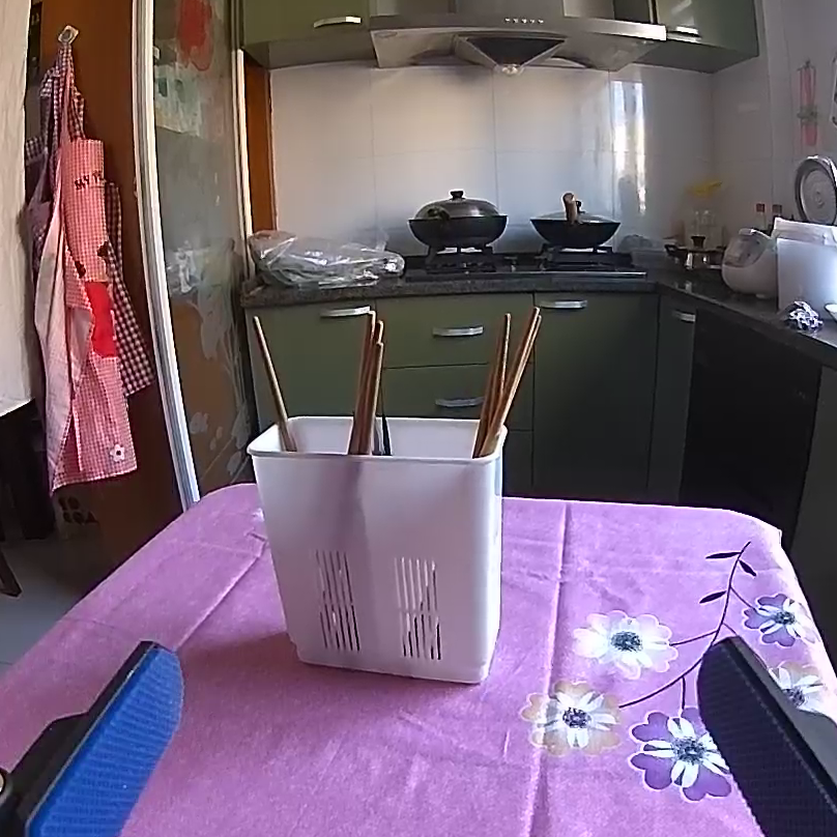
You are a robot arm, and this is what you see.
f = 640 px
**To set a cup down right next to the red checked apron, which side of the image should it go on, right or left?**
Left.

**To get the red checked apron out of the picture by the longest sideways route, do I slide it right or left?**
Right.

